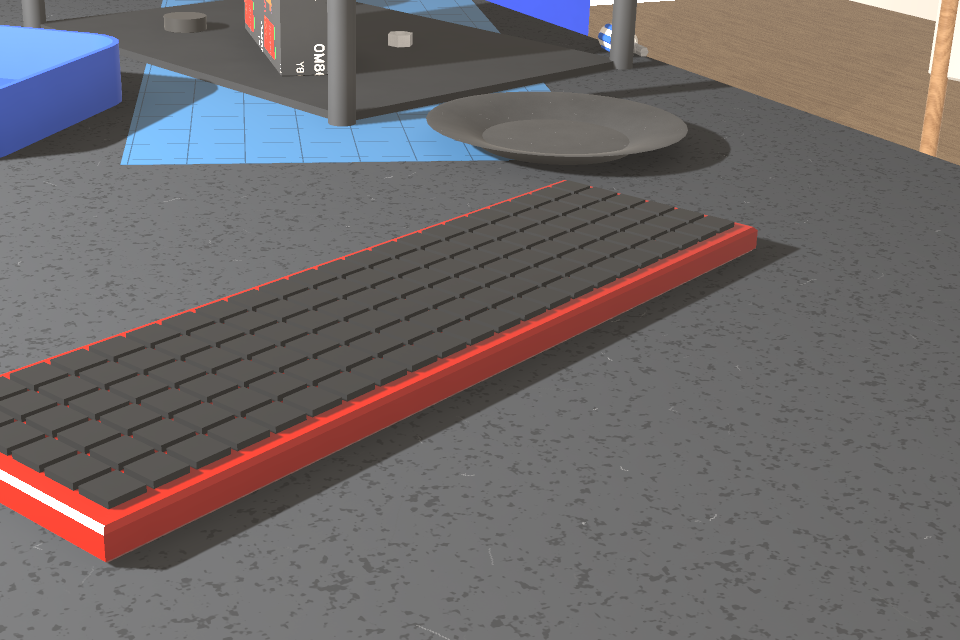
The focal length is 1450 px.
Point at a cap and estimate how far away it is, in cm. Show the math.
Pixel: (185, 22)
Endpoints: (164, 22), (206, 22)
Size in the image = 206 - 164 = 42 px
Actual size: about 3.6 cm
Distance from the camera = focal length * actual size / size in the image = 1450 * 3.6 / 42 = 124.3 cm
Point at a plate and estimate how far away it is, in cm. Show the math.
Pixel: (556, 126)
Endpoints: (427, 123), (686, 132)
Size in the image = sqrt((686 - 427)^2 + (132 - 123)^2) = 259 px
Actual size: about 17.2 cm
Distance from the camera = focal length * actual size / size in the image = 1450 * 17.2 / 259 = 96.3 cm
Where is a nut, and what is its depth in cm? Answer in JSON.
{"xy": [400, 39], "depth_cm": 123.6}
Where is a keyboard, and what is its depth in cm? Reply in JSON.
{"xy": [327, 358], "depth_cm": 59.5}
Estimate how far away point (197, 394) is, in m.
0.561
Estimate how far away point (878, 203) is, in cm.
88.0
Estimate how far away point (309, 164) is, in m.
0.920
